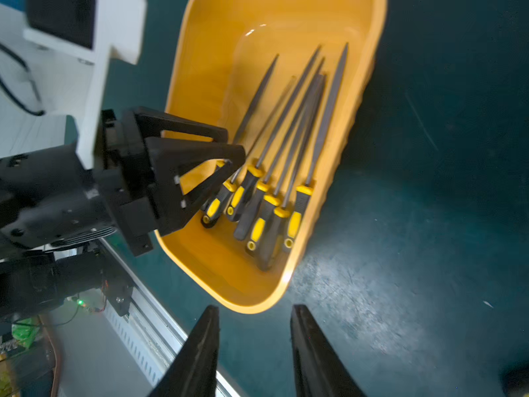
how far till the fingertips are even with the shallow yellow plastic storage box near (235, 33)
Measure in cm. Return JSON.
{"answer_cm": 21.1}
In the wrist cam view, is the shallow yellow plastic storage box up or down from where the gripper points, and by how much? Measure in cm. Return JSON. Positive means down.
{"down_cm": -12.5}
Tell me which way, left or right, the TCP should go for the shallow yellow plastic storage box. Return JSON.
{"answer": "left"}
